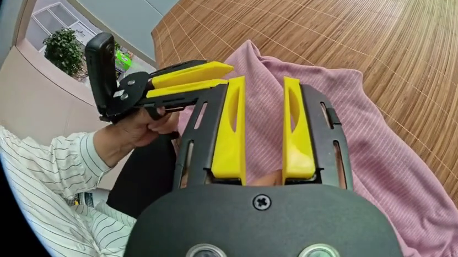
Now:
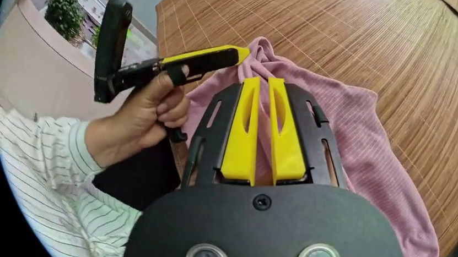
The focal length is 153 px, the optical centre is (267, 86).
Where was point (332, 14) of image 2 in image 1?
[311, 8]
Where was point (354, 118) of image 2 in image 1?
[340, 99]
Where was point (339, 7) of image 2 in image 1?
[318, 0]
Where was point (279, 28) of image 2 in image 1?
[263, 31]
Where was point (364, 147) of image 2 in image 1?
[355, 126]
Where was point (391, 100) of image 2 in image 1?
[380, 77]
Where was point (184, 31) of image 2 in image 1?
[179, 50]
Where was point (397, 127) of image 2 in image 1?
[391, 103]
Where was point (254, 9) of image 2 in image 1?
[239, 18]
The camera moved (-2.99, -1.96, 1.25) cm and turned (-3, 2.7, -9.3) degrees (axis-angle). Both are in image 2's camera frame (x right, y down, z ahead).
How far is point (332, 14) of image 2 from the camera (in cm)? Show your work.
Match in image 1: (311, 8)
Lens distortion: too large to triangulate
Estimated depth ~ 31.3 cm
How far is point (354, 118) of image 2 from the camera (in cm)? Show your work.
Match in image 1: (340, 99)
Lens distortion: too large to triangulate
Estimated depth ~ 17.8 cm
